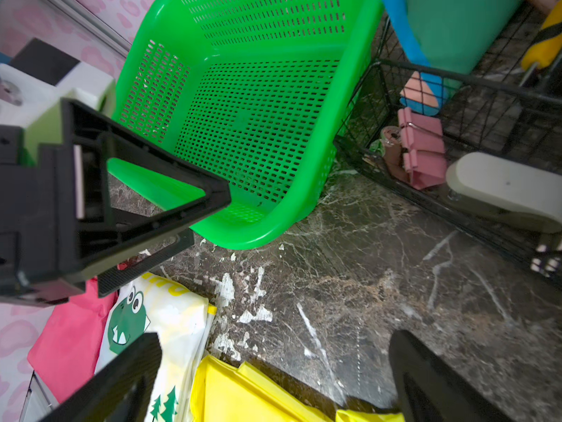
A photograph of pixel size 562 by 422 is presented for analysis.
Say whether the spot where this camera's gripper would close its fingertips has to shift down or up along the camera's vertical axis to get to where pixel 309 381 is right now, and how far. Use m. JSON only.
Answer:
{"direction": "down", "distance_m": 0.098}

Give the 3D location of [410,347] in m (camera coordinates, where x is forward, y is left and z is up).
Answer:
(0.084, -0.044, -0.044)

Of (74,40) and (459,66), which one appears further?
(74,40)

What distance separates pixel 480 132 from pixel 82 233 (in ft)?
0.869

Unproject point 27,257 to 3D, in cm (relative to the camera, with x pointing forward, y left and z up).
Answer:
(7.6, 8.6, -1.5)

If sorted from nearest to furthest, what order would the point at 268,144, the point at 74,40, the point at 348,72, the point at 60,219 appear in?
the point at 60,219 → the point at 348,72 → the point at 268,144 → the point at 74,40

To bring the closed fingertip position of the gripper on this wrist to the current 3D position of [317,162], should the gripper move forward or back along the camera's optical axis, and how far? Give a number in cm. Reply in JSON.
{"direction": "forward", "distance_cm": 6.0}

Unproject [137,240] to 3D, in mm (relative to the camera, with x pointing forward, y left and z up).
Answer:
(94, 59, -11)

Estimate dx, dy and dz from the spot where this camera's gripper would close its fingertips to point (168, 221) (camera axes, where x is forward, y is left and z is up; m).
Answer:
(0.012, 0.048, 0.046)

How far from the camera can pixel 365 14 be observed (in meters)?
0.158

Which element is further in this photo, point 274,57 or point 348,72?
point 274,57

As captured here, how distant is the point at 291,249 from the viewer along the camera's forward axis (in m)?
0.259

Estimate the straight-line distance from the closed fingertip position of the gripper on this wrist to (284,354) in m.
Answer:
0.168

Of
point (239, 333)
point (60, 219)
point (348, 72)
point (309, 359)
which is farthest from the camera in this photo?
point (239, 333)

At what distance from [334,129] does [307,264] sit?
0.137 meters

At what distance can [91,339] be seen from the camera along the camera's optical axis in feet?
1.193

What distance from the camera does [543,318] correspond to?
0.160m

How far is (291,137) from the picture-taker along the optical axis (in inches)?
11.19

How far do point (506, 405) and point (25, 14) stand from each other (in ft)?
2.915

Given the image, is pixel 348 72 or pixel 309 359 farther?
pixel 309 359

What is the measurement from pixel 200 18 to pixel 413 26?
321mm

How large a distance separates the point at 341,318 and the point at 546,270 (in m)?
0.140

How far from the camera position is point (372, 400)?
195 millimetres

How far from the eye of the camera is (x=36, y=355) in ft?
1.453

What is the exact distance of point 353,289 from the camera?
0.220 metres

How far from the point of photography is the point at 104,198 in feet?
0.299

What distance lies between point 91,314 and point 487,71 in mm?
583
